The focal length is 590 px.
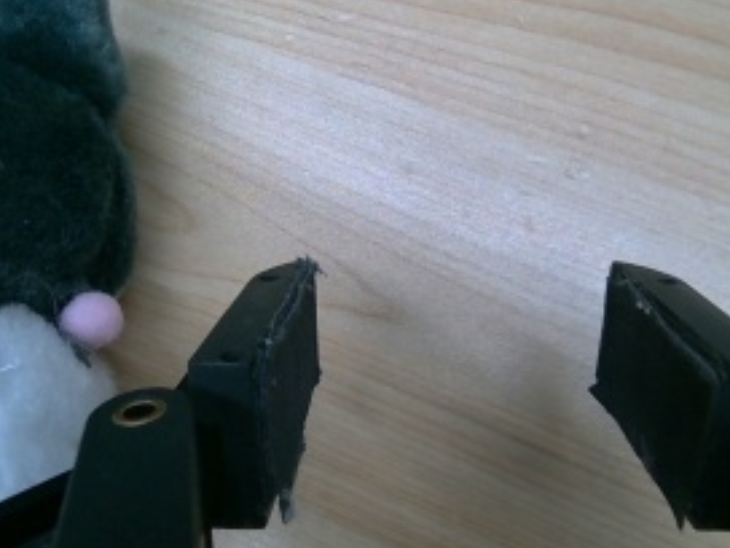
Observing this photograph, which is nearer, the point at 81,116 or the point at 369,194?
the point at 81,116

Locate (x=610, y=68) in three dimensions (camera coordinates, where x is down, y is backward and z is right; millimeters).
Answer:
(-49, -136, 59)

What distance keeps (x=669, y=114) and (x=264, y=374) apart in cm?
11.4

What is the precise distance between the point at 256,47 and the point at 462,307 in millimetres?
81

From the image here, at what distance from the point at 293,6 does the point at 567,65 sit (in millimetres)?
69

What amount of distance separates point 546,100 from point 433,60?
29mm

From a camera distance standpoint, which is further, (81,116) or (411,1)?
(411,1)

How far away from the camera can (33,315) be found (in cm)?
9.7

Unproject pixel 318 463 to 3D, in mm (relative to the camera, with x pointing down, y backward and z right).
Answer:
(37, -116, -9)

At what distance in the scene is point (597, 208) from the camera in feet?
0.413

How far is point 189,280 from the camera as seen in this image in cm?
12.9

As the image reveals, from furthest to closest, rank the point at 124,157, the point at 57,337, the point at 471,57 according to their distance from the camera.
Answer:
1. the point at 471,57
2. the point at 124,157
3. the point at 57,337

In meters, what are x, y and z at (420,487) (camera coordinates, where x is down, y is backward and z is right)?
(0.042, -0.112, 0.011)

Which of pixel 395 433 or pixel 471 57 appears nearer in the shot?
pixel 395 433

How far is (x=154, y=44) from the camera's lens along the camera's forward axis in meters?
0.148

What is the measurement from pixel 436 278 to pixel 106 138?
70mm

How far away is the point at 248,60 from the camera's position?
0.144 meters

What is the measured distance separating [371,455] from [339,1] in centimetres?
10.9

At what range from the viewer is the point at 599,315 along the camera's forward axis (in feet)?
0.390

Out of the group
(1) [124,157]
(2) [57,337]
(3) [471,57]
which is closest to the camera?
(2) [57,337]

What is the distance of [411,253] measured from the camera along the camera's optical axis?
126mm

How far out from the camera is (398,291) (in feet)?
0.408

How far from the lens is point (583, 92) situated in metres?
0.134
